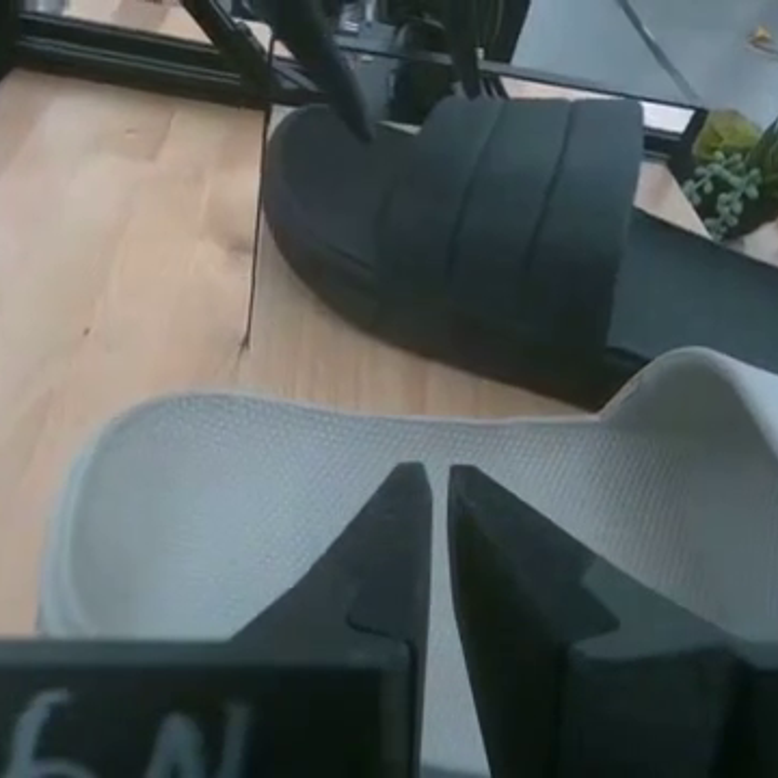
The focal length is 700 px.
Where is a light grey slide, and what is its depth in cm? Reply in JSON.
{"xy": [673, 489], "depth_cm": 15.7}
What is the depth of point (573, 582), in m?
0.069
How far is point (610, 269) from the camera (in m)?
0.195
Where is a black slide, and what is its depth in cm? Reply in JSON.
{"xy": [461, 230], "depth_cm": 20.2}
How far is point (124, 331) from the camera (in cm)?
40.5
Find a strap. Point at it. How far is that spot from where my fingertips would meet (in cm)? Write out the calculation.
Where the fingertips would meet: pixel (444, 503), depth ≈ 10.9 cm
Strap: pixel (504, 215), depth ≈ 20.0 cm
Forward = object depth − fingertip depth = 20.0 − 10.9 = 9.1 cm
Right of the fingertips ≈ 2.6 cm
Down from the fingertips ≈ -6.7 cm
Distance = √(forward² + right² + down²) = √(9.1² + 2.6² + (-6.7)²) = 11.6 cm
